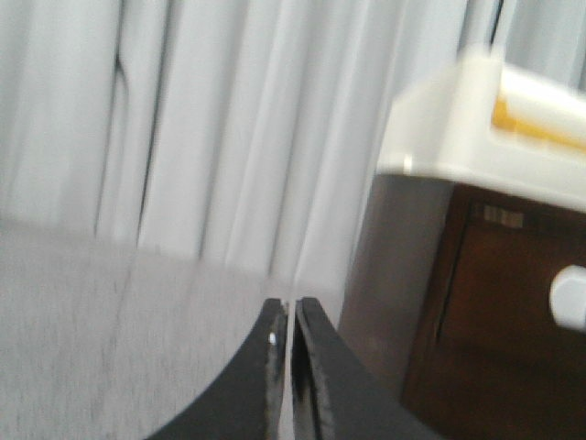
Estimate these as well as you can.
Q1. How far does the camera sit from the surface at (x=449, y=412)?
A1. Its depth is about 0.276 m.

Q2. How far is the surface at (x=423, y=162) from where the picture was taken?
A2. I'd say 0.317 m.

Q3. If you measured straight from the surface at (x=560, y=197) to the surface at (x=438, y=237) with a ruler, what would you get?
A3. About 0.077 m apart.

Q4. Tell me which of the surface at (x=438, y=237) and the surface at (x=92, y=323) is more distant from the lens.
A4. The surface at (x=92, y=323), it's more distant.

Q5. Could you check if the surface at (x=560, y=197) is closer to the camera than 0.1 m? (yes/no)
A5. no

Q6. distance from camera to the surface at (x=117, y=126)?
A6. 0.783 m or so.

